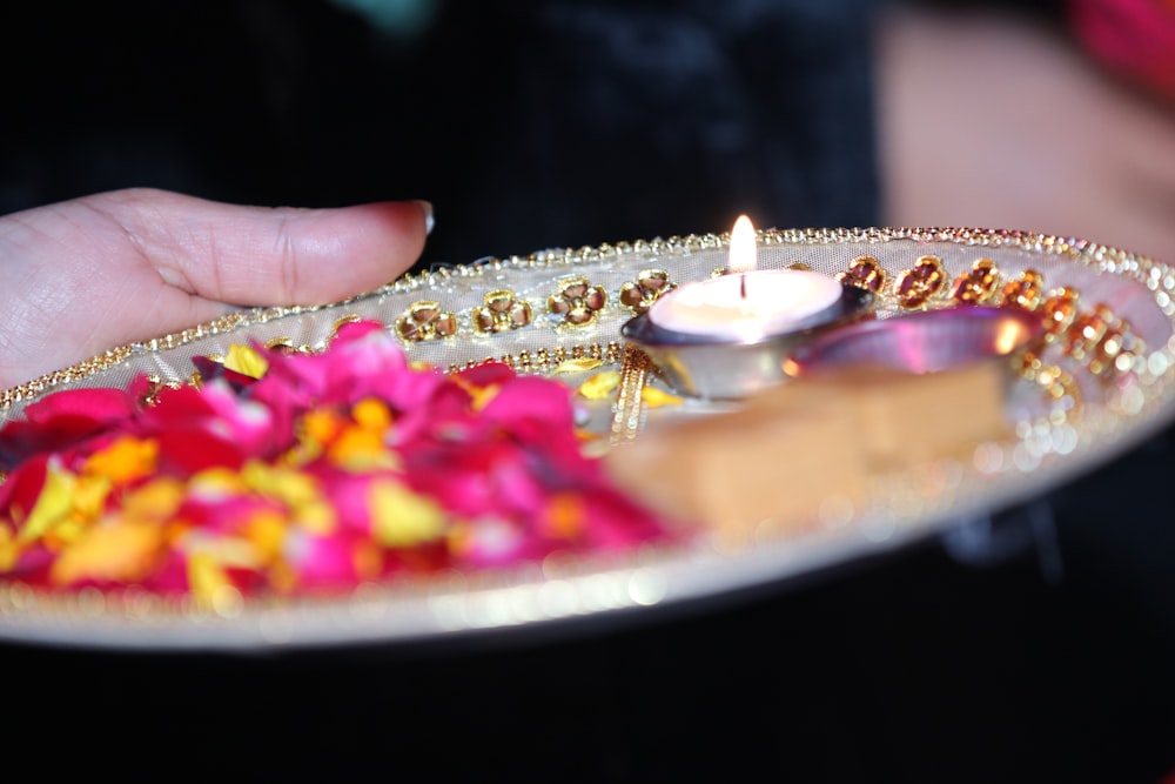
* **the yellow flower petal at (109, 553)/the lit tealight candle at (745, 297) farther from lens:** the lit tealight candle
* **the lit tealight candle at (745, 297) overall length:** 38 mm
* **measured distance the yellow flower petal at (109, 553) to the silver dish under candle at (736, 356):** 123 mm
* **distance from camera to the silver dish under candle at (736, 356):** 365 mm
